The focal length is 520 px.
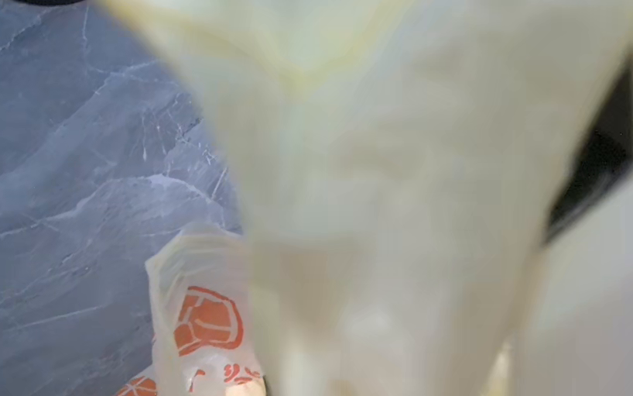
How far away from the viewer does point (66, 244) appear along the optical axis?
44.0cm

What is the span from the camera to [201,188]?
48.0 centimetres

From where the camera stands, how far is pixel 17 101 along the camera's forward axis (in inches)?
19.61

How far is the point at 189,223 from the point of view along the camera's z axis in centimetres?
46.5

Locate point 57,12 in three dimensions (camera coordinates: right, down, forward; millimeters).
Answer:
(-223, -148, 551)

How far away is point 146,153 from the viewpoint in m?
0.49

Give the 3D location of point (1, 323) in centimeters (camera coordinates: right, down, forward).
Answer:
(-21.6, 8.7, 40.4)

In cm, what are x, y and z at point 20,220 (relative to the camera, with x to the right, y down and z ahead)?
(-21.8, 2.1, 44.6)

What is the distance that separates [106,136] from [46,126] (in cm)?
4.4

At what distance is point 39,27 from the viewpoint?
540 mm

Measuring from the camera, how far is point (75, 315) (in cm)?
41.3

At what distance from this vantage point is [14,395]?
0.38 metres

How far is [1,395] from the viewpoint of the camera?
380 mm
